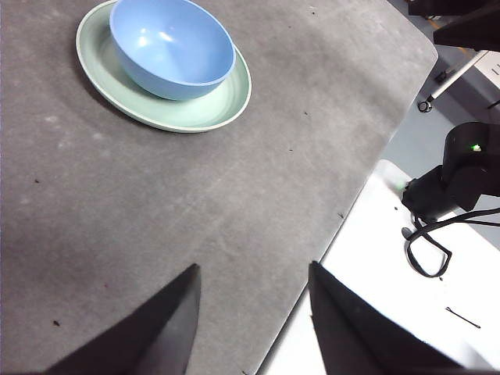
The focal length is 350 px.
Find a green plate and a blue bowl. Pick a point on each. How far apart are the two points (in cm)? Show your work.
Green plate: at (208, 112), depth ≈ 42.8 cm
Blue bowl: at (174, 48), depth ≈ 44.2 cm
Difference across the image ≈ 9.3 cm
Depth difference = 44.2 - 42.8 = 1.4 cm
Straight-line distance = sqrt(difference across the image^2 + depth difference^2) = sqrt(9.3^2 + 1.4^2) = 9.4 cm
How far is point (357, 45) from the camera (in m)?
0.673
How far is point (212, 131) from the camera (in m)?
0.423
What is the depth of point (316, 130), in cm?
50.5
